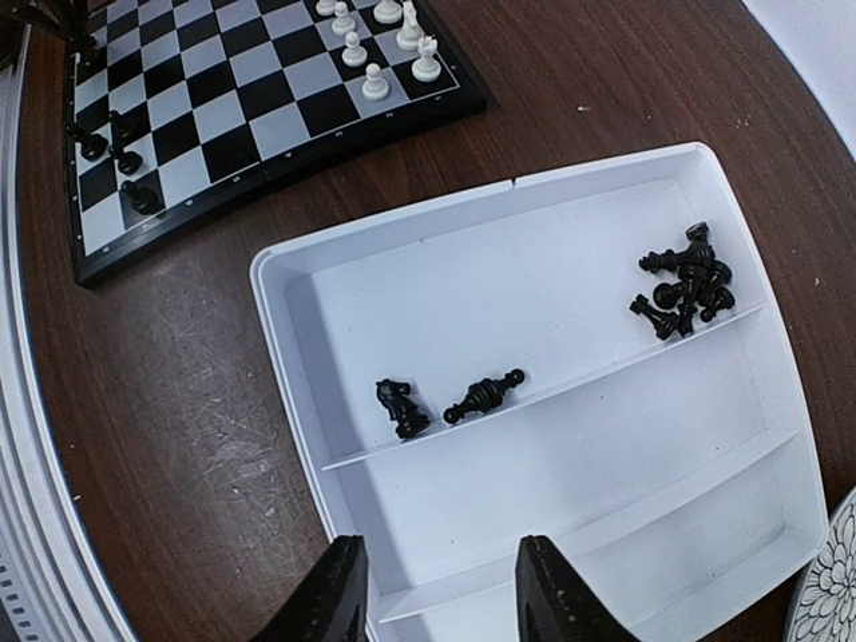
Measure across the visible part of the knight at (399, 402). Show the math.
True span ~ 3.1 cm
Edges: (387, 379), (416, 433)
Span in the image = sqrt((416 - 387)**2 + (433 - 379)**2) = 61 px
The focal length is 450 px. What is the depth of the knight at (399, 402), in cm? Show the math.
Distance from the camera = focal length * true span / span in the image = 450 * 3.1 / 61 = 22.9 cm
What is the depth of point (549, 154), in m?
0.27
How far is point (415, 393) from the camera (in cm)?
23.0
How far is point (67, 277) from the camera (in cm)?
23.6
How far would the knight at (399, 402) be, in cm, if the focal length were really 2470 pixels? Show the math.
Distance from the camera = focal length * true span / span in the image = 2470 * 3.1 / 61 = 125.5 cm
